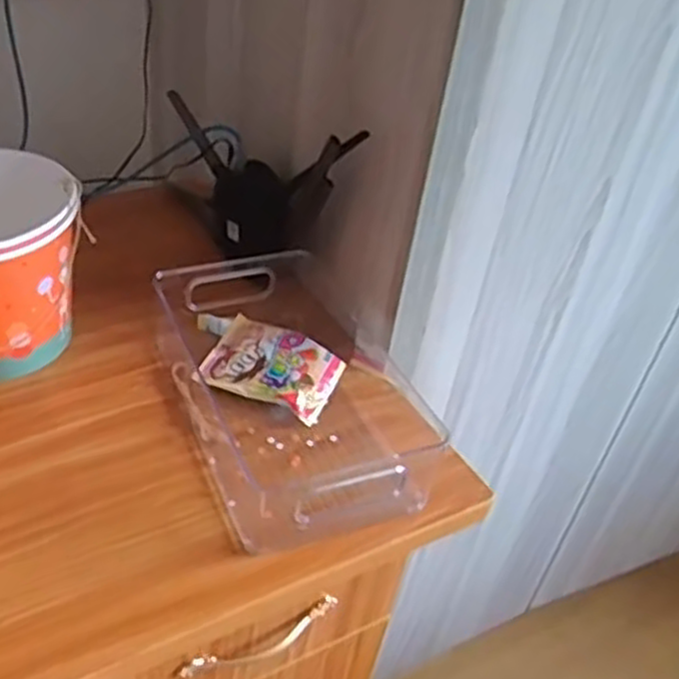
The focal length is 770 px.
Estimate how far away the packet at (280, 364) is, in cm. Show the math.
Edges: (197, 318), (340, 378)
True size ≈ 13.6 cm
Size in pixels = √((340 - 197)² + (378 - 318)²) = 155 px
Depth = focal length × true size / size in pixels = 770 × 13.6 / 155 = 67.6 cm
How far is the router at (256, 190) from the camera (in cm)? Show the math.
Edges: (189, 134), (370, 134)
True size ≈ 18.3 cm
Size in pixels = 370 - 189 = 181 px
Depth = focal length × true size / size in pixels = 770 × 18.3 / 181 = 77.9 cm
